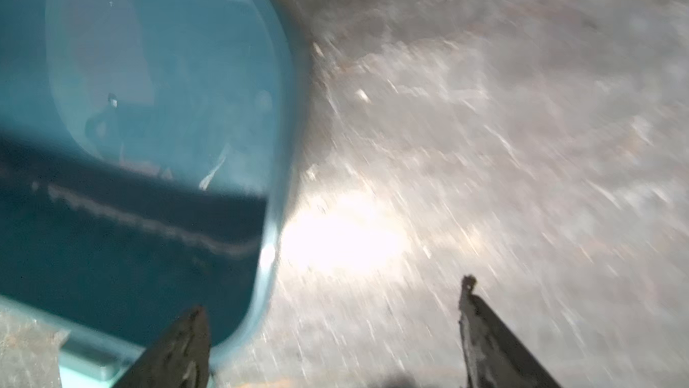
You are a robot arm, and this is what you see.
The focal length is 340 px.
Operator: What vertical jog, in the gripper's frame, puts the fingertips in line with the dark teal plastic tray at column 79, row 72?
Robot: up: 1.4 inches
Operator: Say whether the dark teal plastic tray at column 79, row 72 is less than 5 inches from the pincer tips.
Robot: no
